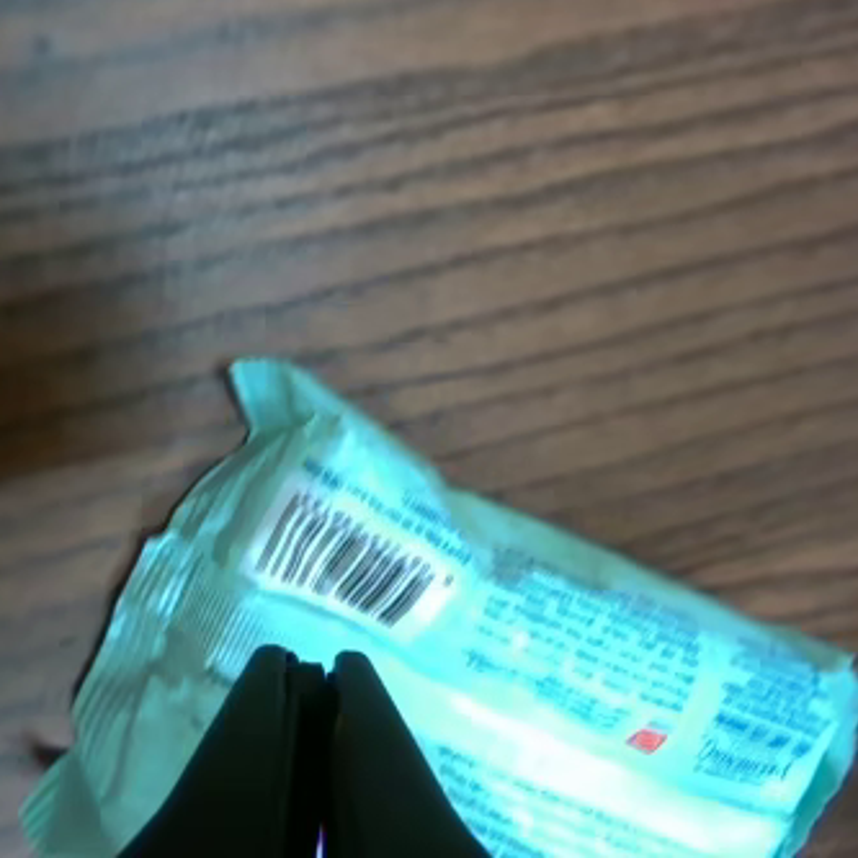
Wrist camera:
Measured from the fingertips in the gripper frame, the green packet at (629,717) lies 2.0 inches right, 1.2 inches down and 0.9 inches forward.
